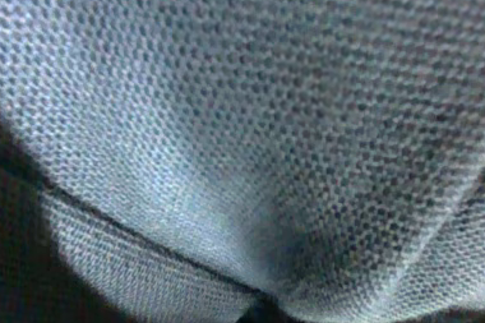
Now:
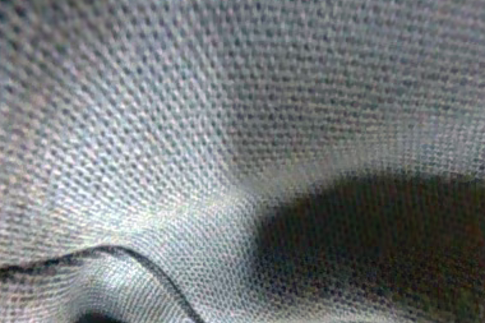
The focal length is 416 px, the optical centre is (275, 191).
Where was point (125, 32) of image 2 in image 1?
out of view
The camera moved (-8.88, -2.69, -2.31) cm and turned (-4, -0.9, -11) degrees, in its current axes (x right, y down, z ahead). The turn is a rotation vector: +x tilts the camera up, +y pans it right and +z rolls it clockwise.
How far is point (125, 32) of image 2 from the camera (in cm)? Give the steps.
Same point in image 1: out of view, so can't triangulate
Depth by eye ≈ 5.3 cm
